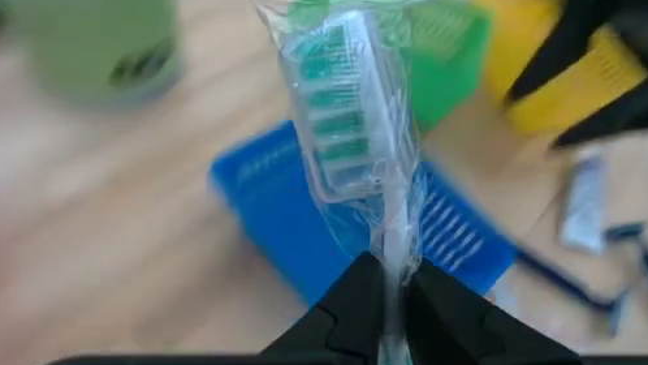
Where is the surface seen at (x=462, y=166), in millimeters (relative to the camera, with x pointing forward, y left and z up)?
(342, -115, 13)

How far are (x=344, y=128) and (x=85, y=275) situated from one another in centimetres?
20.9

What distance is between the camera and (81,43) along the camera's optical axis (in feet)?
0.856

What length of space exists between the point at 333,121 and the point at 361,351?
0.231ft

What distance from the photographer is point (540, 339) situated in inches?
2.34

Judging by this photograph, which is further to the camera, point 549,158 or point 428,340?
point 549,158

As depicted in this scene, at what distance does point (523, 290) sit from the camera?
0.955ft

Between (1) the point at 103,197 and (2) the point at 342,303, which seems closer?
(2) the point at 342,303

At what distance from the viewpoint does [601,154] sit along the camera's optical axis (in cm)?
37.8

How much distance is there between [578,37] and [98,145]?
31.3cm

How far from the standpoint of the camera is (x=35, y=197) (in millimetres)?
272

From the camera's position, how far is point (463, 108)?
37.8 centimetres

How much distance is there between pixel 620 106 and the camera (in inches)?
8.46

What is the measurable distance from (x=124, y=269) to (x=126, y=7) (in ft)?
0.503

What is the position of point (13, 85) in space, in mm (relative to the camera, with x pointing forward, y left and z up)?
(313, 217, 68)

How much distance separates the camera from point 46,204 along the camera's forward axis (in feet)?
0.889

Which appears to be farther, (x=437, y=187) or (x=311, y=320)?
(x=437, y=187)

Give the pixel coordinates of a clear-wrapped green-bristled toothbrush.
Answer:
(357, 120)
